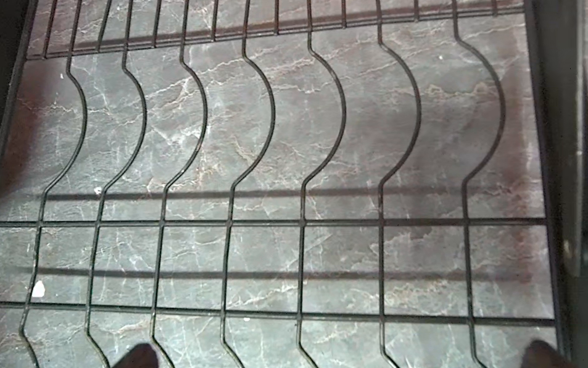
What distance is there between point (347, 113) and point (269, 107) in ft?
0.142

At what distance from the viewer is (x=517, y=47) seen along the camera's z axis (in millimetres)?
193

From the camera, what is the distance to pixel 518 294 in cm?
18.3

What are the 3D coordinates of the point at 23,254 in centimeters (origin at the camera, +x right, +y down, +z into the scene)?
(-15.4, 3.6, 26.3)

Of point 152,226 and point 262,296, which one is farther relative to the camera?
point 152,226

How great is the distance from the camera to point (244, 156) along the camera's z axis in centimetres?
22.9

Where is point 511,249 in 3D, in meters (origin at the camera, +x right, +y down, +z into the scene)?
(0.100, 0.027, 0.185)

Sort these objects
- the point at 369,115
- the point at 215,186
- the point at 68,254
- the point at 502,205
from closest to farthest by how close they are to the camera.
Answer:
the point at 502,205
the point at 369,115
the point at 215,186
the point at 68,254

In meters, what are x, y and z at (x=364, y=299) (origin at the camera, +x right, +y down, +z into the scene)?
(0.034, 0.050, 0.202)

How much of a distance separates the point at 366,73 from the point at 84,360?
20.5 cm

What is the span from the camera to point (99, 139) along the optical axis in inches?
10.15

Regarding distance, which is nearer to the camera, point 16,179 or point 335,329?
point 335,329

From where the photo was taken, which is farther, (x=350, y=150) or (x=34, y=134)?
(x=34, y=134)

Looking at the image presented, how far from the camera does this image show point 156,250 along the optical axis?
237 millimetres

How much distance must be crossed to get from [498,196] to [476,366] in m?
0.071

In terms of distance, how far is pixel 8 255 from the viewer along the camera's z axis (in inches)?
10.47

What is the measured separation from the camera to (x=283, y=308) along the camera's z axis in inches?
8.40

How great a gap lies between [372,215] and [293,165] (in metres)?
0.048

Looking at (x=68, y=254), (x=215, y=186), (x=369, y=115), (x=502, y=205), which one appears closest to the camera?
(x=502, y=205)

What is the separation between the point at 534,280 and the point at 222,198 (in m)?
0.156

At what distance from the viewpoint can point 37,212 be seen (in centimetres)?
26.4

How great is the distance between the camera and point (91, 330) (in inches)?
9.58

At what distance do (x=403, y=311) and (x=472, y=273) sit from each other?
0.118 feet
